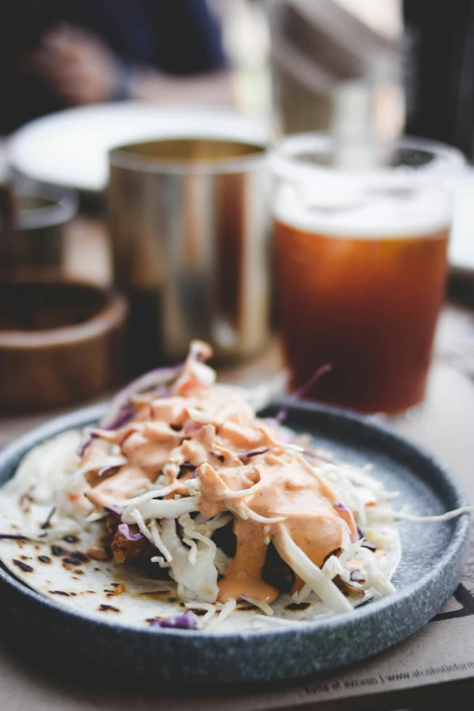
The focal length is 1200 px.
Question: I'd like the real length of the glass of beer at 360,264, please.
A. 23.1 centimeters
B. 12.6 centimeters
C. 42.2 centimeters
D. 77.1 centimeters
Answer: B

Question: What would you say the width of the glass of beer at 360,264 is?
A. 13.2 centimeters
B. 8.2 centimeters
Answer: B

Question: I'm curious how wide the metal tumbler at 192,245 is.
A. 7.9 centimeters
B. 5.3 centimeters
Answer: A

Question: Tell me how long the metal tumbler at 192,245 is, end to end.
A. 1.7 centimeters
B. 11.2 centimeters
C. 3.2 centimeters
D. 6.0 centimeters
Answer: B

Question: How far off is the glass of beer at 360,264 from whoever took this picture?
A. 80.6 centimeters
B. 40.2 centimeters
C. 114.1 centimeters
D. 56.9 centimeters
Answer: D

